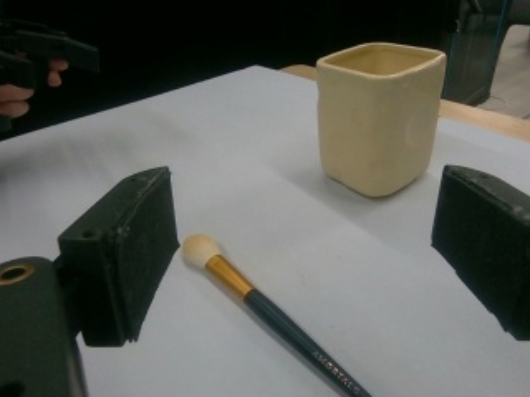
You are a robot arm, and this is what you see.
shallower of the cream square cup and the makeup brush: The makeup brush
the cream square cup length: 14.0 centimeters
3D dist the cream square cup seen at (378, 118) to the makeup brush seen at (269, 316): 16.2 centimeters
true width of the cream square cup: 9.7 centimeters
